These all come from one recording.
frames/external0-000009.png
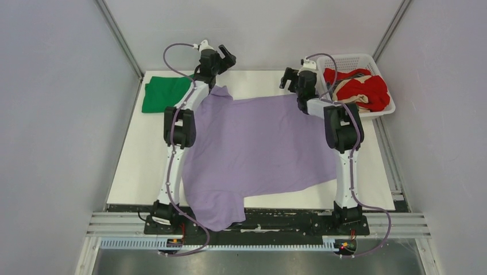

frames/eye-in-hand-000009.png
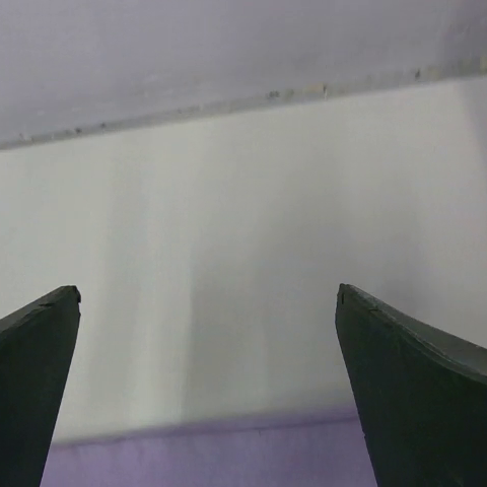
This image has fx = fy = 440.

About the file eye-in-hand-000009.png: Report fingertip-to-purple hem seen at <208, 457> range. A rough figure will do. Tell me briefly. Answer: About 8 centimetres straight-line.
